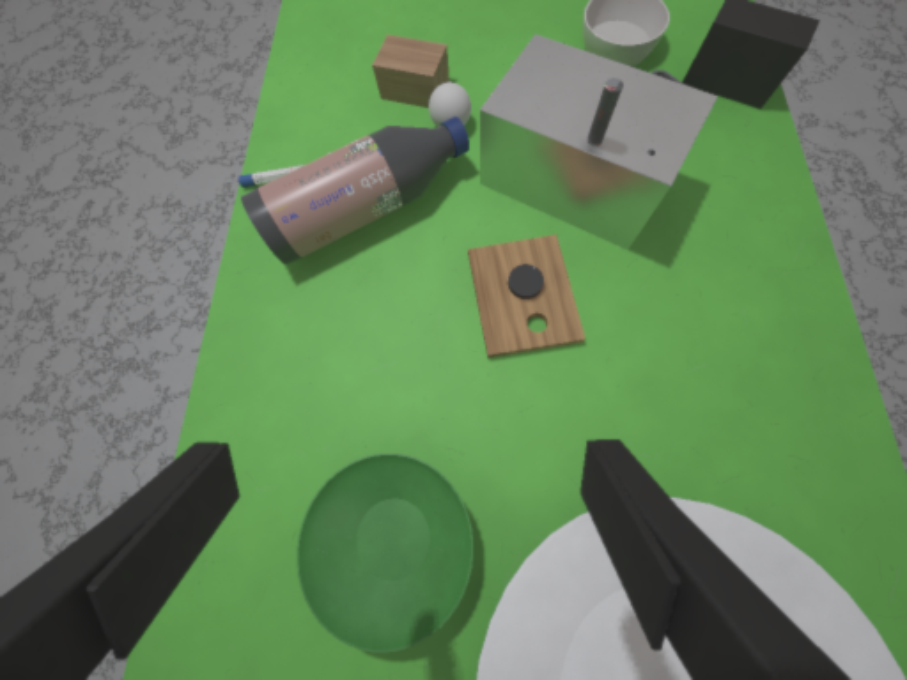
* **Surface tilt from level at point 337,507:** 40°
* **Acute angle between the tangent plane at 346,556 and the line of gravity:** 55°
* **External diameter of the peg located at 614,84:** 1 cm
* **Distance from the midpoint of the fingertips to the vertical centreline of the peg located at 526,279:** 16 cm
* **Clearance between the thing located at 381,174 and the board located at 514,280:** 6 cm
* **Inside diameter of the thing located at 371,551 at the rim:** 11 cm
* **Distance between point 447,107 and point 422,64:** 6 cm
